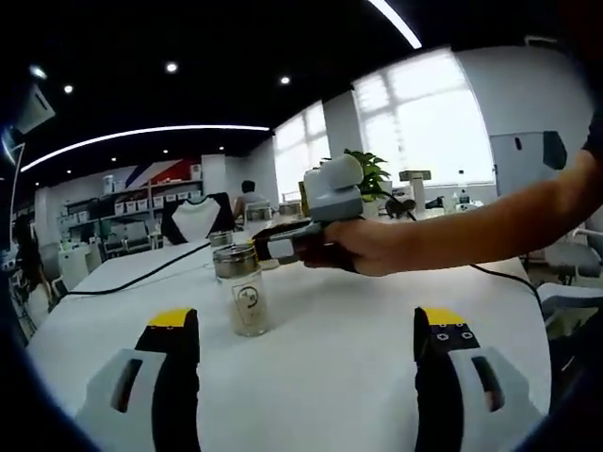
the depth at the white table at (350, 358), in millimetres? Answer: It's 128 millimetres away.
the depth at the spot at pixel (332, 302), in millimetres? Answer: It's 227 millimetres away.
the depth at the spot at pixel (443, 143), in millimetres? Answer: It's 1751 millimetres away.
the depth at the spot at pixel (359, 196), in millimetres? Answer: It's 219 millimetres away.
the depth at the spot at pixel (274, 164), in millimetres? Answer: It's 4370 millimetres away.
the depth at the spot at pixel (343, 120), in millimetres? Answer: It's 2722 millimetres away.
